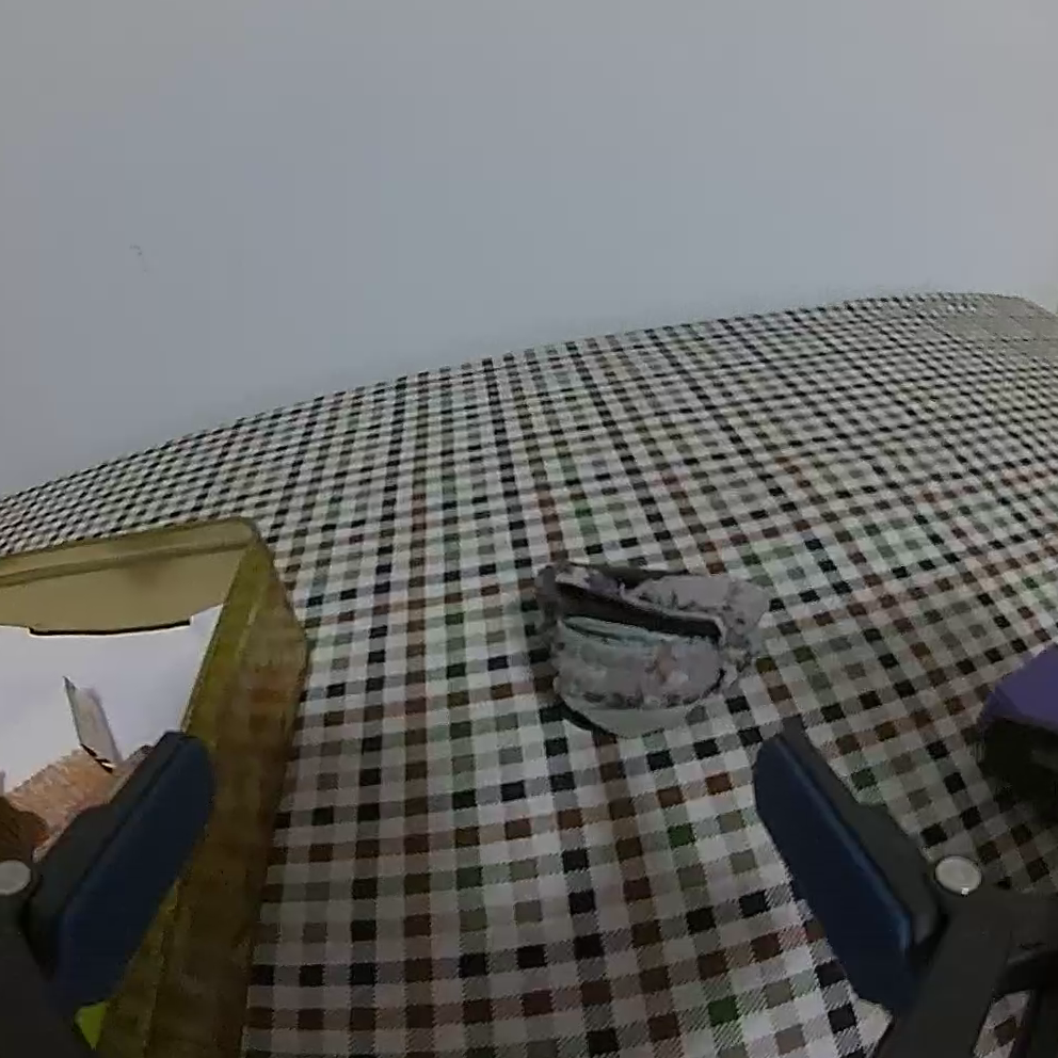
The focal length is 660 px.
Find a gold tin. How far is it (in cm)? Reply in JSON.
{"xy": [261, 634], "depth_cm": 17.0}
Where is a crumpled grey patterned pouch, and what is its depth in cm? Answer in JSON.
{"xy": [640, 666], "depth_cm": 15.4}
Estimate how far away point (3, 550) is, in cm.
31.3
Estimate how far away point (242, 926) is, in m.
0.127
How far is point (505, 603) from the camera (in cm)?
21.3
